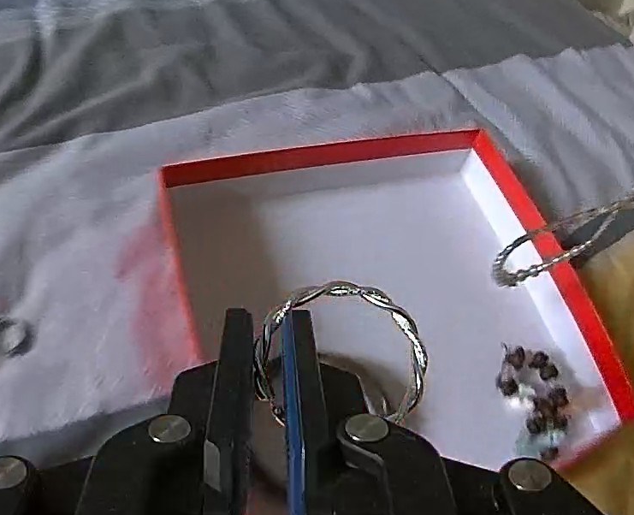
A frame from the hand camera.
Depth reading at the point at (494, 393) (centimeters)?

26.7 centimeters

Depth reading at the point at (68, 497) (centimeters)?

6.9 centimeters

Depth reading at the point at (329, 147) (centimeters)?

29.4 centimeters

